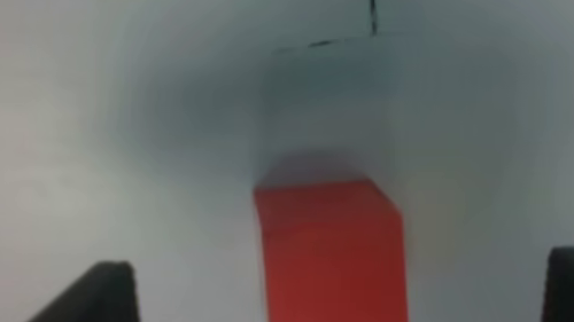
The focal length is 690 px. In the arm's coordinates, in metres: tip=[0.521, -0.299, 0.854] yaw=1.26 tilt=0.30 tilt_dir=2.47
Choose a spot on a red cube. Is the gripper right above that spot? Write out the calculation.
Red cube: pixel (334, 266)
Going straight down, the gripper lands at: (282, 171)
Error right in the picture ≈ 0.012 m
Error up in the picture ≈ -0.020 m
Picture right, in the arm's axes = (cos(yaw), sin(yaw)) = (cos(1.26), sin(1.26)) = (0.306, 0.952)
Picture up, in the arm's axes = (-sin(yaw), cos(yaw)) = (-0.952, 0.306)
Move = error right × picture right + error up × picture up = 0.012 × (0.306, 0.952) + (-0.020) × (-0.952, 0.306) = (0.023, 0.005) m
Goal = tip + move = (0.521, -0.299) + (0.023, 0.005) = (0.544, -0.294) m
Length of the move = √(0.023² + 0.005²) = 0.024 m
Lined up (within 0.02 m)? 0.024 ≥ 0.02, so no
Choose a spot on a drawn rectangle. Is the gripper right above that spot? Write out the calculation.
Drawn rectangle: pixel (370, 26)
Going straight down, the gripper lands at: (282, 171)
Error right in the picture ≈ 0.029 m
Error up in the picture ≈ 0.047 m
Picture right, in the arm's axes = (cos(yaw), sin(yaw)) = (cos(1.26), sin(1.26)) = (0.306, 0.952)
Picture up, in the arm's axes = (-sin(yaw), cos(yaw)) = (-0.952, 0.306)
Move = error right × picture right + error up × picture up = 0.029 × (0.306, 0.952) + 0.047 × (-0.952, 0.306) = (-0.036, 0.042) m
Goal = tip + move = (0.521, -0.299) + (-0.036, 0.042) = (0.485, -0.257) m
Length of the move = √((-0.036)² + 0.042²) = 0.055 m
Lined up (within 0.02 m)? 0.055 ≥ 0.02, so no
